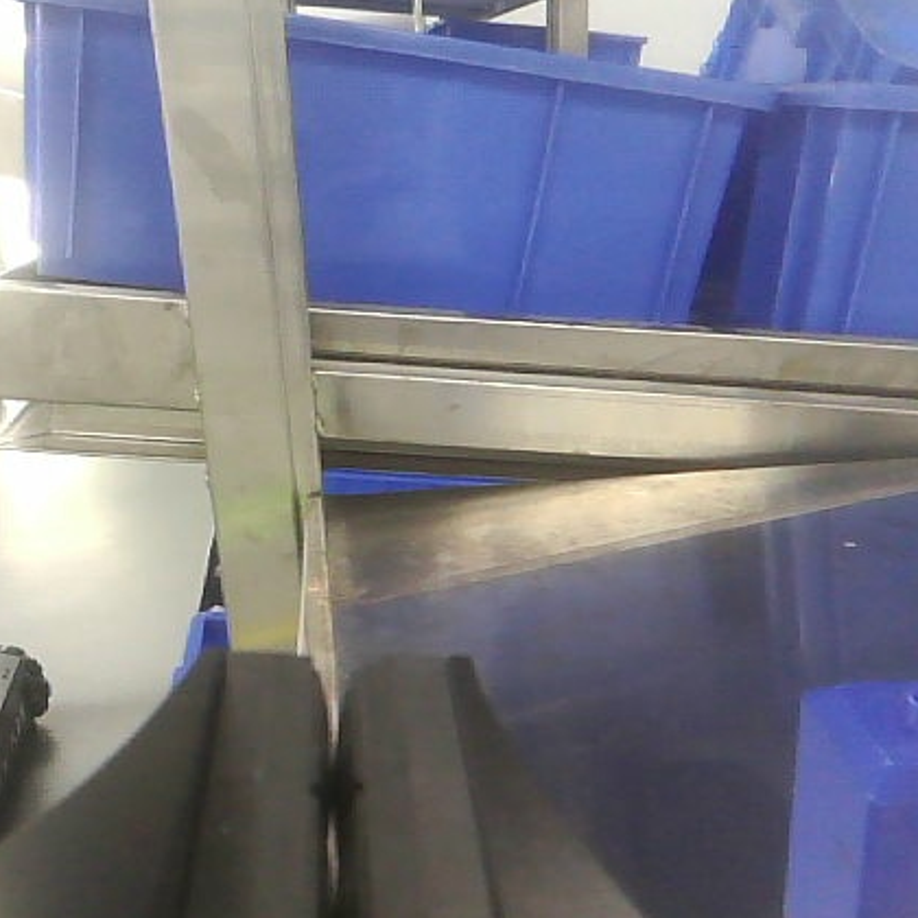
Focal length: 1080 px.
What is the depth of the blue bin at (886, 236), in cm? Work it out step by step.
Physical size ~ 14.4 cm
Opposite edges: (879, 334), (897, 86)
Size in pixels = sqrt((897 - 879)**2 + (334 - 86)**2) = 249 px
Distance from the camera = focal length * physical size / size in pixels = 1080 * 14.4 / 249 = 62.5 cm
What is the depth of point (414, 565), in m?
0.512
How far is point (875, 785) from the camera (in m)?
0.233
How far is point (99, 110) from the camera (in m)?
0.623
